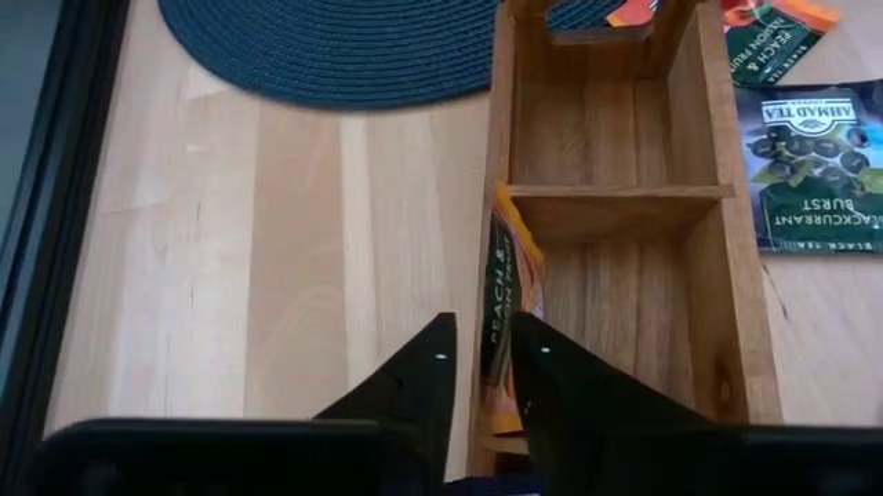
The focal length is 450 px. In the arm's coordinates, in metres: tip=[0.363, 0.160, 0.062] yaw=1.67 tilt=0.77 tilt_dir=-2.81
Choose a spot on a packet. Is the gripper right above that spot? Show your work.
Packet: pixel (810, 126)
Spot straight below the gripper: (488, 332)
Gap right in the image ≈ 0.126 m
Gap up in the image ≈ 0.090 m
Image right, in the arm's axes = (cos(yaw), sin(yaw)) = (cos(1.67), sin(1.67)) = (-0.099, 0.995)
Image up, in the arm's axes = (-sin(yaw), cos(yaw)) = (-0.995, -0.099)
Move = gap right × image right + gap up × image up = 0.126 × (-0.099, 0.995) + 0.090 × (-0.995, -0.099) = (-0.102, 0.116) m
Target = tip + move = (0.363, 0.160) + (-0.102, 0.116) = (0.261, 0.276) m
Length of the move = √((-0.102)² + 0.116²) = 0.154 m
Lined up (within 0.02 m)? 0.154 ≥ 0.02, so no
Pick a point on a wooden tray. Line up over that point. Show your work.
Wooden tray: pixel (614, 153)
Spot straight below the gripper: (488, 332)
Gap right in the image ≈ 0.049 m
Gap up in the image ≈ 0.087 m
Image right, in the arm's axes = (cos(yaw), sin(yaw)) = (cos(1.67), sin(1.67)) = (-0.099, 0.995)
Image up, in the arm's axes = (-sin(yaw), cos(yaw)) = (-0.995, -0.099)
Move = gap right × image right + gap up × image up = 0.049 × (-0.099, 0.995) + 0.087 × (-0.995, -0.099) = (-0.091, 0.040) m
Target = tip + move = (0.363, 0.160) + (-0.091, 0.040) = (0.272, 0.200) m
Length of the move = √((-0.091)² + 0.040²) = 0.099 m
Already lined up (within 0.02 m)? 0.099 ≥ 0.02, so no
